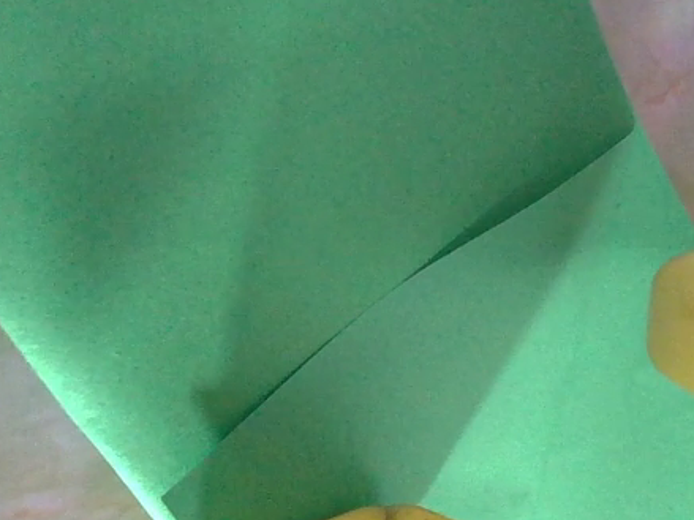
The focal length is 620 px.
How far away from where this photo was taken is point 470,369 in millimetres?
95

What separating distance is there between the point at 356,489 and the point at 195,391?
0.094 feet

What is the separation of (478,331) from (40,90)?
66 millimetres

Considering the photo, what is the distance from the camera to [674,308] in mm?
77

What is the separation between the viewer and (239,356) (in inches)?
3.10

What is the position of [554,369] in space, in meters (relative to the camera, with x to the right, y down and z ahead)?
(0.035, 0.019, 0.103)

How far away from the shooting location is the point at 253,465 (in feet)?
0.262

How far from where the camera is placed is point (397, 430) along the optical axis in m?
0.090

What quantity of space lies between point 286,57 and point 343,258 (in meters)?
0.026

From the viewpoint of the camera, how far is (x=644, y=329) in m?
0.109

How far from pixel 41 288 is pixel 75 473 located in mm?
22

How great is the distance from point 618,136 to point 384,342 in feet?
0.190

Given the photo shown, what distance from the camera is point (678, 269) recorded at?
0.078m

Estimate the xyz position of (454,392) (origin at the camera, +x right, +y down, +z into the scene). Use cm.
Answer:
(1.7, 2.1, 9.5)

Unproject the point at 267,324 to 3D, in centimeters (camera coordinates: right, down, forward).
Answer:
(-1.0, 0.8, 8.0)

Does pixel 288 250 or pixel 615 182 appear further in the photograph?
pixel 615 182

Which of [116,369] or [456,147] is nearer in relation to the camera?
[116,369]

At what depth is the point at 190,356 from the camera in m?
0.076

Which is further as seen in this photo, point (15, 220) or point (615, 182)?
point (615, 182)

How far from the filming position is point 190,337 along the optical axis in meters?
0.076
